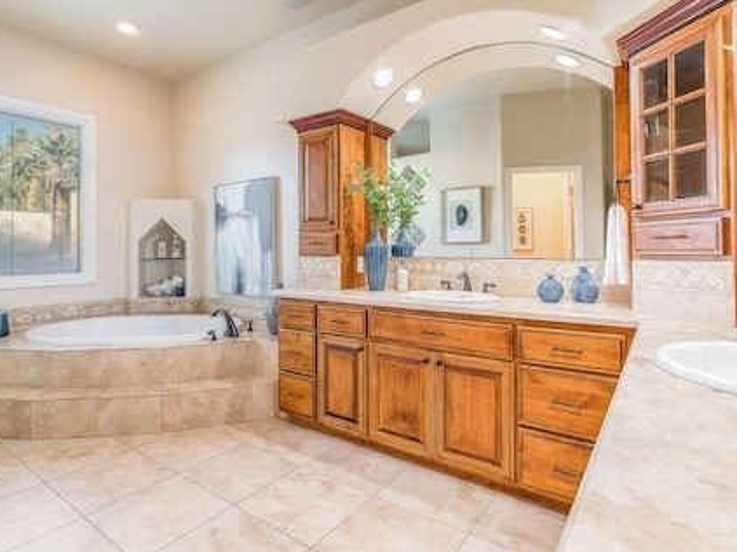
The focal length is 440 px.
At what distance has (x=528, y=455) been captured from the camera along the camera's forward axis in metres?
2.14

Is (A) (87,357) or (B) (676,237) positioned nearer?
(B) (676,237)

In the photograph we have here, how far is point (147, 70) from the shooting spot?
13.2 feet

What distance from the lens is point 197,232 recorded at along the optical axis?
4.20m

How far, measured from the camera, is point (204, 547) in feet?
5.83

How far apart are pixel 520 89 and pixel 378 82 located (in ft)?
2.95

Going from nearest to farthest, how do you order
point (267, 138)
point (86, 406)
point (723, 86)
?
point (723, 86) < point (86, 406) < point (267, 138)

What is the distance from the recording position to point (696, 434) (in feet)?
2.59

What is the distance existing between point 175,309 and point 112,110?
1.99m

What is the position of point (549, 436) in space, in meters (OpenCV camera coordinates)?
(0.80, 0.71, 2.08)

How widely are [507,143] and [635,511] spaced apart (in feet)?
8.27

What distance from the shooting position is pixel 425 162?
121 inches

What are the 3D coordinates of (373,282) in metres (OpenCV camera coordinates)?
(0.02, 0.04, 3.02)

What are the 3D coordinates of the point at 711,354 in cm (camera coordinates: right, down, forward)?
(102, 23, 141)

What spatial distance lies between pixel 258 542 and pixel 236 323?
2.19 meters

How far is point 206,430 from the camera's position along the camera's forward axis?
9.32ft

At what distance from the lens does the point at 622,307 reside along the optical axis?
7.61 ft

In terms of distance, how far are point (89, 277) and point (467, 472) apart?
3.53 m

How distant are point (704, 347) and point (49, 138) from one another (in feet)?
15.2

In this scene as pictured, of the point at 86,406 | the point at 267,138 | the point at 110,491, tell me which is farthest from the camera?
the point at 267,138

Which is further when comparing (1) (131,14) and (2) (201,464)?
(1) (131,14)

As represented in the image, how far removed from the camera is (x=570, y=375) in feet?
6.61

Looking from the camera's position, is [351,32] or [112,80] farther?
[112,80]
